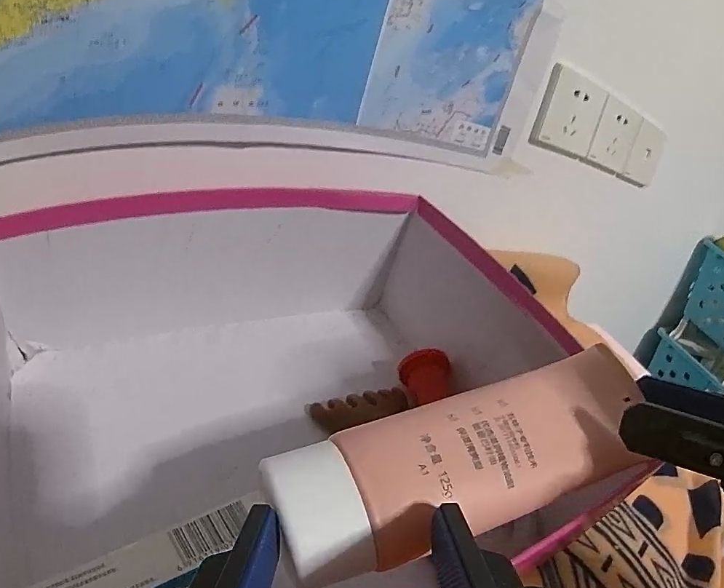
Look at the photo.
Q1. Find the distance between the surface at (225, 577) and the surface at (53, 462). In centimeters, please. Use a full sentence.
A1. The surface at (53, 462) lies at a distance from the surface at (225, 577) of about 18.1cm.

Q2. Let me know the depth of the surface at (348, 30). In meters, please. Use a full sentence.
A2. The range from the camera to the surface at (348, 30) is 0.268m.

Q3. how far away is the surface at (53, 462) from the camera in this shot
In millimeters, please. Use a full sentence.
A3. From the lens, the surface at (53, 462) is about 186mm away.

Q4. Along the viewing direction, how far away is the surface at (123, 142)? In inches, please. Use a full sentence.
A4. Looking through the camera, the surface at (123, 142) is about 9.6in away.

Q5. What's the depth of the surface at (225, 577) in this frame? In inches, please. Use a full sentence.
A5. Seen from the camera, the surface at (225, 577) lies at a depth of 2.9in.

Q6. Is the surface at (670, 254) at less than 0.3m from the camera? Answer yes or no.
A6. no

